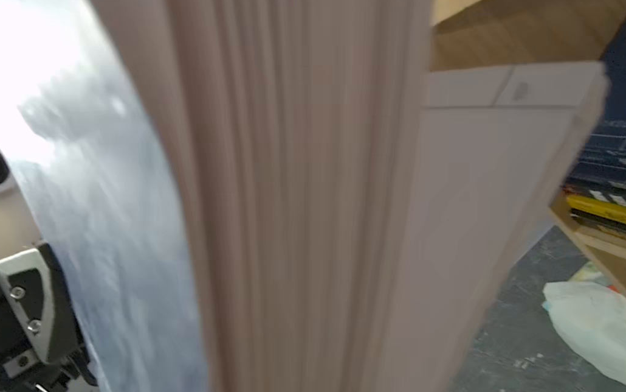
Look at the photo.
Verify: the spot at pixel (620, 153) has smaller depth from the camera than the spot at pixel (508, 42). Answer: yep
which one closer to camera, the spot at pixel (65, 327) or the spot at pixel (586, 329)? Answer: spot at pixel (65, 327)
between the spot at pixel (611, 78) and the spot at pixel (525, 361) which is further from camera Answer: spot at pixel (525, 361)
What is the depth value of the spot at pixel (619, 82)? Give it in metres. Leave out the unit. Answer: 0.322
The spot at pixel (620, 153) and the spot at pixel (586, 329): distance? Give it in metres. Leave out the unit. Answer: 0.274
